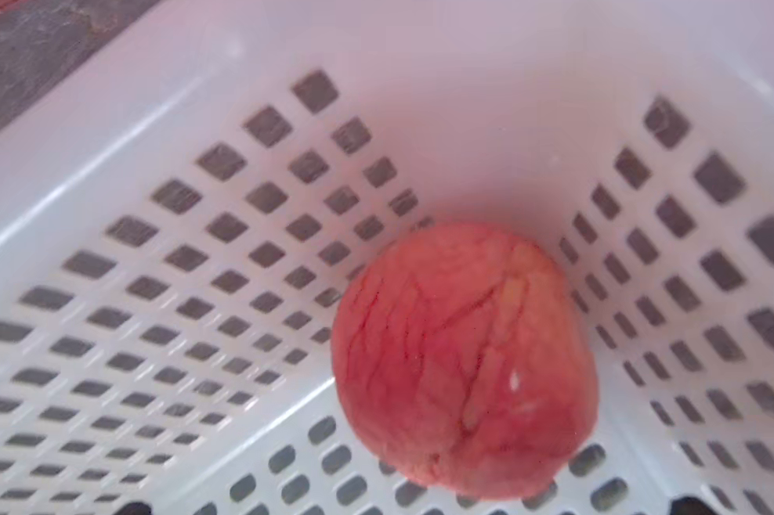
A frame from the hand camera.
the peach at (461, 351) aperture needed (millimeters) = 52
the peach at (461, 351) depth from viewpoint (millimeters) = 102
